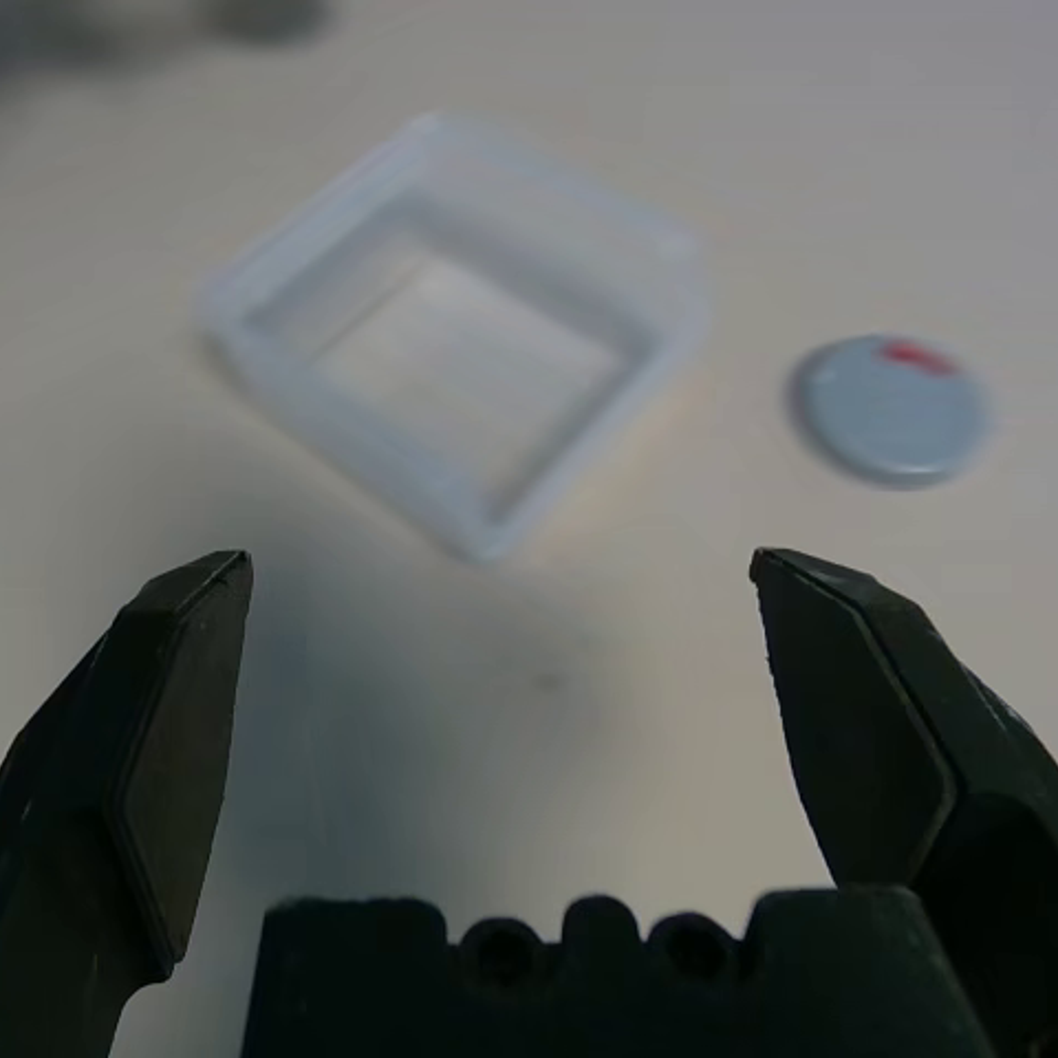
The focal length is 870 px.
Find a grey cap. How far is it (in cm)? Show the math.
Location: (884, 402)
Endpoints: (808, 360), (970, 453)
Span in the image = √((970 - 808)² + (453 - 360)²) = 187 px
Actual span ≈ 5.1 cm
Distance from the camera = focal length × actual span / span in the image = 870 × 5.1 / 187 = 23.7 cm
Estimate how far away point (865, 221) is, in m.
0.289
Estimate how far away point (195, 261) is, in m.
0.306
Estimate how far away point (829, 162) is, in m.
0.306
